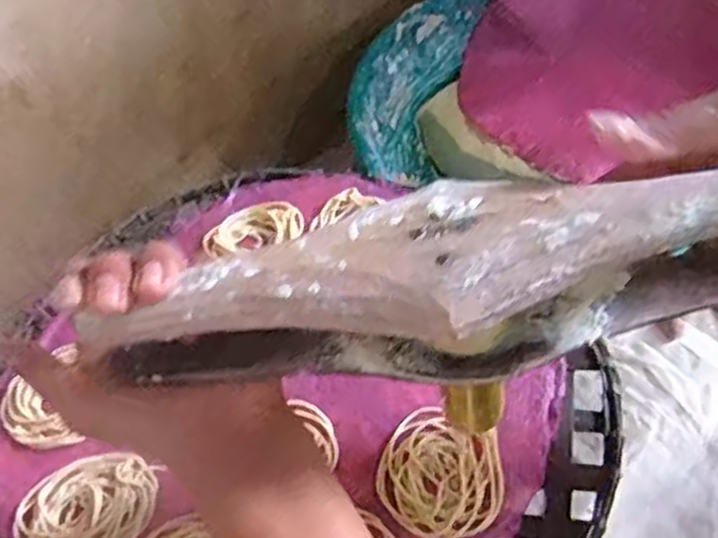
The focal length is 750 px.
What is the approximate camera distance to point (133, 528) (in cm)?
44.4

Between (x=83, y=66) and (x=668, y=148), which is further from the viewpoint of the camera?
(x=83, y=66)

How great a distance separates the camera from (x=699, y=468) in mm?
496

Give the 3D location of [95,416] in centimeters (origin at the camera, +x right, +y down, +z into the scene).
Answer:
(-11.4, 6.6, 34.3)

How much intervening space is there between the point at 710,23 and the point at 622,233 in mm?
670

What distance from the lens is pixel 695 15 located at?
2.698ft

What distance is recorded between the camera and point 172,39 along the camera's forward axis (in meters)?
0.786

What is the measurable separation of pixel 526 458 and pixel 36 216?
58.8 centimetres

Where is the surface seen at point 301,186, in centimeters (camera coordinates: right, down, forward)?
(-4.1, -6.3, 59.4)

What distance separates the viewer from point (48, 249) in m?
0.826

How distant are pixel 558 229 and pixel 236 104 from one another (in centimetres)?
65.8

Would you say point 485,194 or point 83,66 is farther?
point 83,66

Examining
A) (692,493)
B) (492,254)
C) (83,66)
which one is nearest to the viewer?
(492,254)

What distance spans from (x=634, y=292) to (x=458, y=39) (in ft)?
2.148

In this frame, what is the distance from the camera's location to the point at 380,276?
28.6cm

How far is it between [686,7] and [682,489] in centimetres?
57.6

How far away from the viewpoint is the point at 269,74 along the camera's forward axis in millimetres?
894

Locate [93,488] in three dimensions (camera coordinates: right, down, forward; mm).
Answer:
(-156, 133, 460)

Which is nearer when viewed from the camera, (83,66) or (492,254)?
(492,254)

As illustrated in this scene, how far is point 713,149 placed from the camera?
27.6 centimetres

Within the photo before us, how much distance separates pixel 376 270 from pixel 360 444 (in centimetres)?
19.5

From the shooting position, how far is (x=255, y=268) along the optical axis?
0.302 metres

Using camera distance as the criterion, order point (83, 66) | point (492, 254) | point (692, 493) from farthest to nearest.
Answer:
point (83, 66), point (692, 493), point (492, 254)
